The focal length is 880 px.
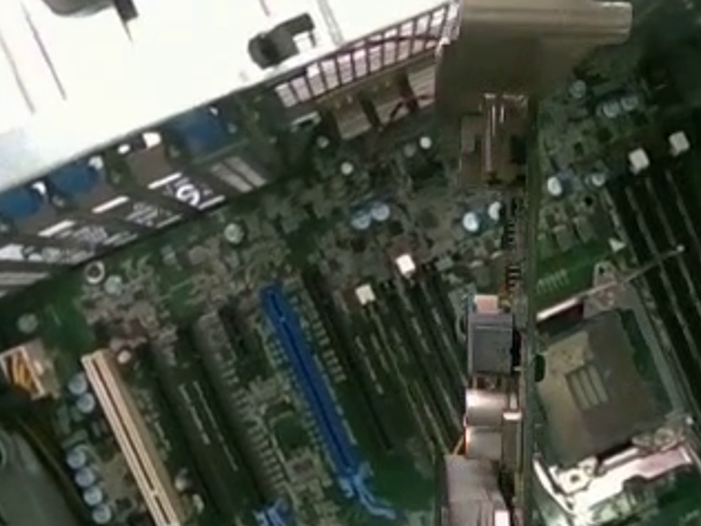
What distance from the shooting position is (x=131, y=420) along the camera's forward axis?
0.391m

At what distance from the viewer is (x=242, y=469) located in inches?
15.51

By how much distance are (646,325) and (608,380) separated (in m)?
0.031

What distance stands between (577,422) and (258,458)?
14.7 centimetres

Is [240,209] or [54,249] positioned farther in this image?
[240,209]

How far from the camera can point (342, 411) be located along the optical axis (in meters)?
0.398

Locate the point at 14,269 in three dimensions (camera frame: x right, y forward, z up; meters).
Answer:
(-0.128, 0.349, -0.003)

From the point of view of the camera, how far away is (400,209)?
40.0cm

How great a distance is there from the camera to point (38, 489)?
0.385 metres

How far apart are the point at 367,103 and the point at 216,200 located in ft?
0.257

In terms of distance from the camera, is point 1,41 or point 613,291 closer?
point 613,291

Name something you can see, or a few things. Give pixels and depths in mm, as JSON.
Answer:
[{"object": "processor socket", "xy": [622, 464], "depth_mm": 386}]

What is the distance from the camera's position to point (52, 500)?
0.390 m

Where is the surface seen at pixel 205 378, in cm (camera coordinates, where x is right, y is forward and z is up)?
(-6.4, 39.4, -5.2)

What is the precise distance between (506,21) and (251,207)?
294 millimetres

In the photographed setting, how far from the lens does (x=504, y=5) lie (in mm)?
117

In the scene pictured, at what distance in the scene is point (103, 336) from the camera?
40.4cm

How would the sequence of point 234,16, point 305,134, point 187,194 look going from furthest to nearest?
point 234,16 → point 305,134 → point 187,194
